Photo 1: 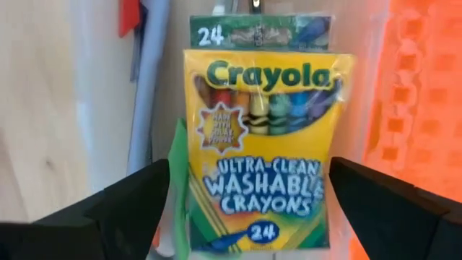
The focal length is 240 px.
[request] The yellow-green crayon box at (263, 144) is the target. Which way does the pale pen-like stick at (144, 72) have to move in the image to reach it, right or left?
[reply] right
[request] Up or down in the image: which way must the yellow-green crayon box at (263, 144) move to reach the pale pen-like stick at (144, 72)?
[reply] up
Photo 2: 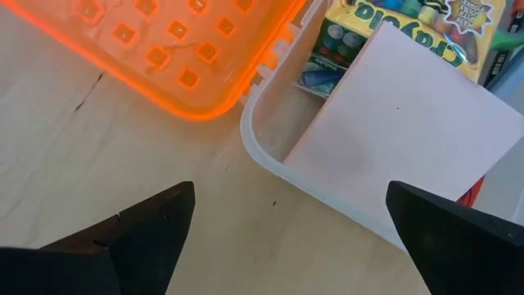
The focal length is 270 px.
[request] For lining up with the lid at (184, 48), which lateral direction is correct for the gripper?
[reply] left
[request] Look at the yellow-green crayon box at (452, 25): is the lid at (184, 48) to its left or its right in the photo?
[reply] left
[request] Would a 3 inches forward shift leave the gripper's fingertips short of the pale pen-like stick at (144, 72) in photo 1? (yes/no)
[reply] No
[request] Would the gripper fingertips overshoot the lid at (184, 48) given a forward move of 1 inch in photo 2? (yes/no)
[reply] No
